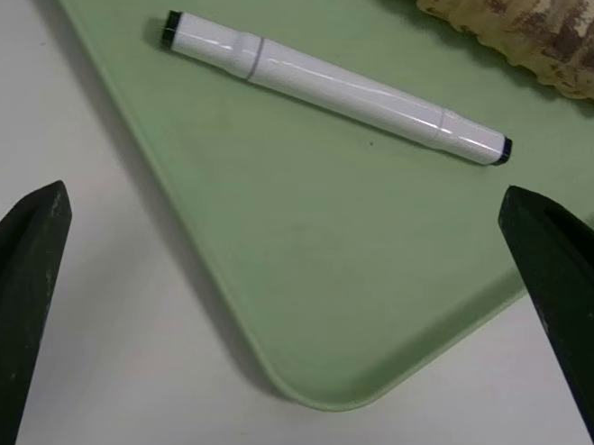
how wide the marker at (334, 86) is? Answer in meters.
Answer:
0.017 m
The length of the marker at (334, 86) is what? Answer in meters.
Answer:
0.150 m
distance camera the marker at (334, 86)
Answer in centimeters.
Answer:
23.0 cm
